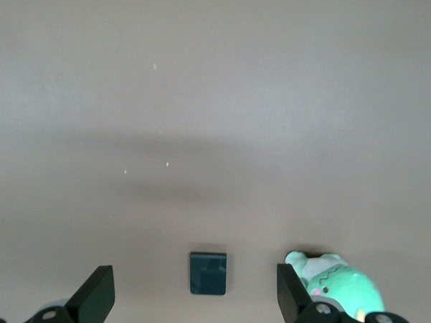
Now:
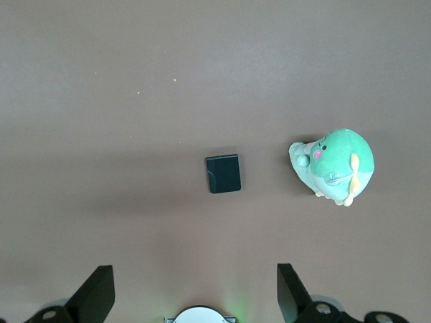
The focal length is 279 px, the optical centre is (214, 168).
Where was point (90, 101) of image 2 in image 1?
[70, 172]
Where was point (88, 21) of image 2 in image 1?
[81, 89]
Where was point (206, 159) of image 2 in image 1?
[191, 255]
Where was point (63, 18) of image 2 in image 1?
[55, 82]
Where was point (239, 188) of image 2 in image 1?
[223, 293]
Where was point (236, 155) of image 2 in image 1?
[225, 256]
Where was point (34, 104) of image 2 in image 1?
[9, 167]
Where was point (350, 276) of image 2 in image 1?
out of view
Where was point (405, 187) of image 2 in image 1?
[417, 319]
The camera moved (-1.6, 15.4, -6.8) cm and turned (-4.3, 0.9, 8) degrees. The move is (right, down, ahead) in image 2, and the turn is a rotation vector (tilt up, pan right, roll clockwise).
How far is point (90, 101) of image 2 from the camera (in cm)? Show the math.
In image 1: (70, 172)
Lens distortion: small
Without the rotation = (70, 172) rotated by (4.3, -0.9, -8) degrees = (65, 172)
Parallax in y = 172 - 101 = 71 px
Pixels from centre = 172 - 168 = 4 px
Depth = (focal length · move down - pixels from centre · move ahead) / parallax = (279 · 15.4 - 4 · (-6.8)) / 71 = (4296.6 - (-27.2)) / 71 = 4323.8 / 71 = 60.9 cm
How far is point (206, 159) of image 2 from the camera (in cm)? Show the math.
In image 1: (191, 255)
Lens distortion: small
Without the rotation = (191, 255) rotated by (4.3, -0.9, -8) degrees = (198, 235)
Parallax in y = 235 - 159 = 76 px
Pixels from centre = 235 - 168 = 67 px
Depth = (focal length · move down - pixels from centre · move ahead) / parallax = (279 · 15.4 - 67 · (-6.8)) / 76 = (4296.6 - (-455.6)) / 76 = 4752.2 / 76 = 62.5 cm
